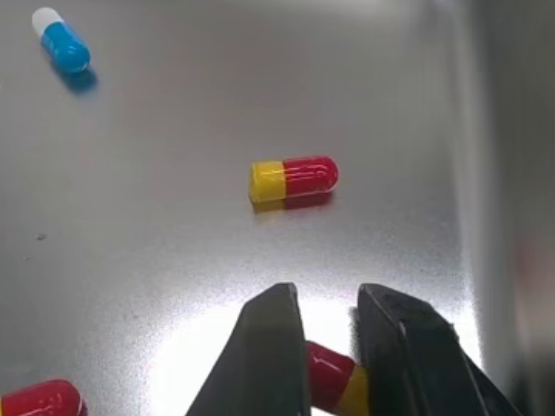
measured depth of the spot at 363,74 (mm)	135
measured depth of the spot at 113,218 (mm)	114
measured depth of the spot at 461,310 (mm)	104
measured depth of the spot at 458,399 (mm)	66
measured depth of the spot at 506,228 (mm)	110
